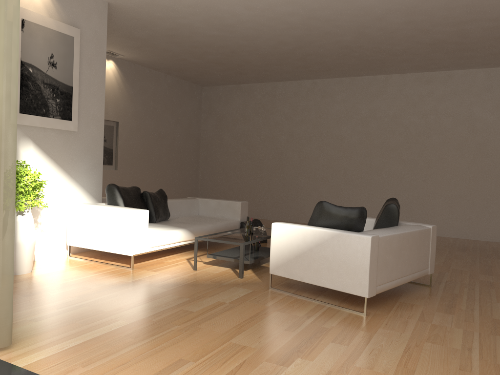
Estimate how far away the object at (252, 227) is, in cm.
591.9
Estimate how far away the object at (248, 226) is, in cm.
581.6
